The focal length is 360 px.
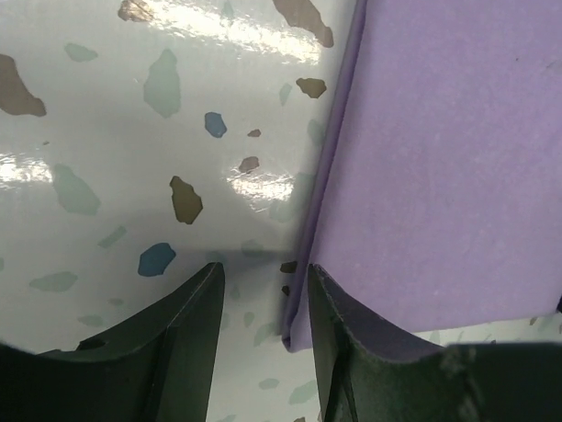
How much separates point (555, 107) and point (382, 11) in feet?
0.454

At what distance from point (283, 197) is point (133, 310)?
7.6 centimetres

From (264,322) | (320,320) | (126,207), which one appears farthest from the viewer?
(264,322)

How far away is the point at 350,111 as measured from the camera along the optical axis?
0.152m

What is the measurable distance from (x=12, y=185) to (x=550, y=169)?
282 mm

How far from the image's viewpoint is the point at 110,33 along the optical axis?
0.357 ft

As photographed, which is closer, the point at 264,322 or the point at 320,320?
the point at 320,320

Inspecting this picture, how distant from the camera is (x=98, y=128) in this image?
0.116 meters

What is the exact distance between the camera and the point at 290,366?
0.617 feet

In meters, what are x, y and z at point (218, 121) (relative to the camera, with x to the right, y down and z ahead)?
(-0.023, -0.033, 0.131)

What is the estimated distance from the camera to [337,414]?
0.247 feet

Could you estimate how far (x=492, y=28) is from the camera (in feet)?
0.552

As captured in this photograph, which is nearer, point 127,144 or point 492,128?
point 127,144

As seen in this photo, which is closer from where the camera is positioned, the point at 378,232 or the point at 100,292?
the point at 100,292

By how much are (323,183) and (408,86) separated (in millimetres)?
58

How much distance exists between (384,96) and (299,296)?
100mm

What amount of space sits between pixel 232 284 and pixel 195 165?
0.183 ft

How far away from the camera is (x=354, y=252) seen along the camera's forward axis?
0.180 metres

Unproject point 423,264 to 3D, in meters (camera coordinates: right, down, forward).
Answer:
(0.082, 0.031, 0.205)

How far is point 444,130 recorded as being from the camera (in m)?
0.178

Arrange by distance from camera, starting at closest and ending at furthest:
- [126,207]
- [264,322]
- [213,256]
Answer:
1. [126,207]
2. [213,256]
3. [264,322]

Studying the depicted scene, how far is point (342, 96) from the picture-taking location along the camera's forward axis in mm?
148

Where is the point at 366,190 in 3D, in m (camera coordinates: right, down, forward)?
(0.041, -0.010, 0.170)
